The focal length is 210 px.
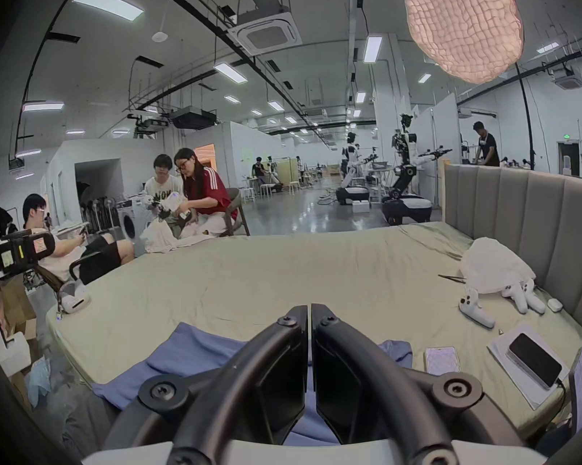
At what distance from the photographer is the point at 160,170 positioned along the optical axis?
1.857 metres

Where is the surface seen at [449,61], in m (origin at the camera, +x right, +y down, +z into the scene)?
(0.970, -1.073, 0.710)

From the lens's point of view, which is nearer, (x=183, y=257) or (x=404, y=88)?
(x=183, y=257)

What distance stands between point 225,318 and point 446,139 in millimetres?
3336

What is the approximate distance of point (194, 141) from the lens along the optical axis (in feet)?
23.285

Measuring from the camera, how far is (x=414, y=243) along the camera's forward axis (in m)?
0.841

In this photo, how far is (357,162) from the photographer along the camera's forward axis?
3.867 meters

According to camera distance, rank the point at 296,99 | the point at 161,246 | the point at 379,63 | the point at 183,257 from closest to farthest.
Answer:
the point at 183,257 < the point at 161,246 < the point at 379,63 < the point at 296,99

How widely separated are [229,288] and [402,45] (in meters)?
7.698

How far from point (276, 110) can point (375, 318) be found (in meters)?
8.460

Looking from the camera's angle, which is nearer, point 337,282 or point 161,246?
point 337,282

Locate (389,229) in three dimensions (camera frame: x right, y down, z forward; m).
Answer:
(0.560, -0.014, 1.092)

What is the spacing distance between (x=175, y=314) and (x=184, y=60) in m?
7.133

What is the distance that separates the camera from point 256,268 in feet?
2.824

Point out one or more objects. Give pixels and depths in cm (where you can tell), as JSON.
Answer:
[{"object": "shirt", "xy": [199, 351], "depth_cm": 43.3}, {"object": "grey headboard", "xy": [543, 225]}, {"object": "white cloth", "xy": [494, 265]}]

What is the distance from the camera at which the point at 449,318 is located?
39.2 cm

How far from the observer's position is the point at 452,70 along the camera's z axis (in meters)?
0.744

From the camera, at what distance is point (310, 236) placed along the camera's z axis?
46.19 inches
